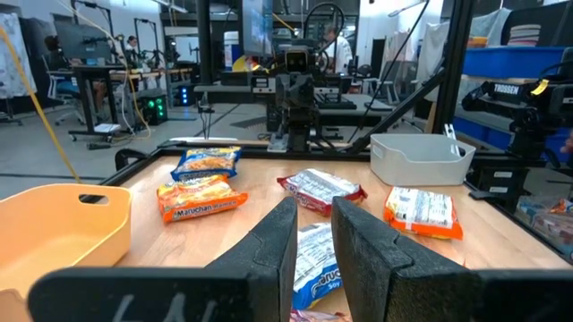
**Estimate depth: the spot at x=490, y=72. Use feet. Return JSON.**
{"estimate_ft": 7.2}

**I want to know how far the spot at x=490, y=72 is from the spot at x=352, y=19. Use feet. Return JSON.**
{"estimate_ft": 9.9}

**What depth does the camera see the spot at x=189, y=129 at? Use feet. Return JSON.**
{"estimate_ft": 14.3}

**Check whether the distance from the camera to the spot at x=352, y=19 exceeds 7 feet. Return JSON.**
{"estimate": true}

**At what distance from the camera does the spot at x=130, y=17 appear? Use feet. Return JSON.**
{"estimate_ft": 13.4}

